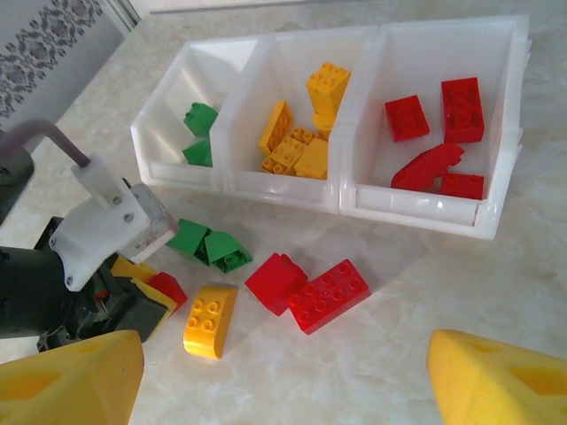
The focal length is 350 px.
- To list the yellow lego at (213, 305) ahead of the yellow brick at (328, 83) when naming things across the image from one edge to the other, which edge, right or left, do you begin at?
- left
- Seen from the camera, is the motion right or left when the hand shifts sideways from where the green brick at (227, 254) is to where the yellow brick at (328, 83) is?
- right
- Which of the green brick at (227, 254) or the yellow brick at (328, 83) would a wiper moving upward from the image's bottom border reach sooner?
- the green brick
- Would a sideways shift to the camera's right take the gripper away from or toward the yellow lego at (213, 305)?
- away from
